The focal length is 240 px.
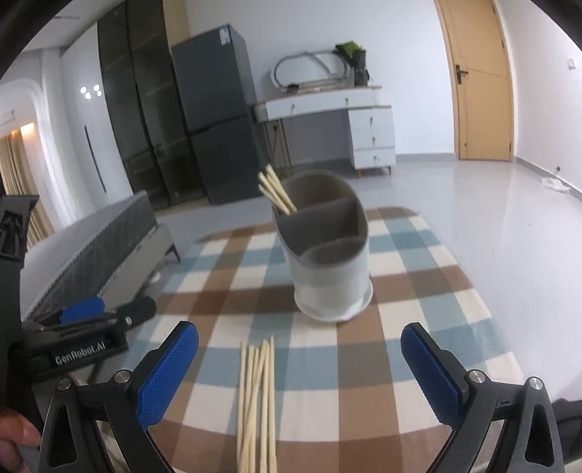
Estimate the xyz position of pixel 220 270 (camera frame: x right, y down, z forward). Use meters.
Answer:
(-0.142, 0.066, 0.475)

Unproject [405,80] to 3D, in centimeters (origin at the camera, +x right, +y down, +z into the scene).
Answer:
(100.0, -142.3, 169.3)

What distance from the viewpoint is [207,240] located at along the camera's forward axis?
604 mm

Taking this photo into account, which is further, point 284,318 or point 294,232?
point 284,318

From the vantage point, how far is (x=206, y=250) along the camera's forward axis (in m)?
0.56

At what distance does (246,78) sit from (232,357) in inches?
73.72

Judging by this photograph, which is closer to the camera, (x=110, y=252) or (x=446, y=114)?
(x=110, y=252)

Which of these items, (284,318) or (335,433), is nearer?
(335,433)

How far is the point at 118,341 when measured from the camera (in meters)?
0.10

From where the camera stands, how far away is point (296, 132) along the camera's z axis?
6.767ft

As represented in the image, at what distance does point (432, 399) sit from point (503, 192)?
6.379ft

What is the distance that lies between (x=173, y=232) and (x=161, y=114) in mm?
966

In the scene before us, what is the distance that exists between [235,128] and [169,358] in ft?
5.67

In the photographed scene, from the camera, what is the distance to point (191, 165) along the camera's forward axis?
1806 millimetres

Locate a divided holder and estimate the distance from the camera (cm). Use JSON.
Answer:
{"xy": [327, 251], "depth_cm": 28.0}

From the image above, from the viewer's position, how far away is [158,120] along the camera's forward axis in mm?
1597

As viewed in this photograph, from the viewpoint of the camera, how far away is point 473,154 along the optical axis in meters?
1.95

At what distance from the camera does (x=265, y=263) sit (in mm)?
468
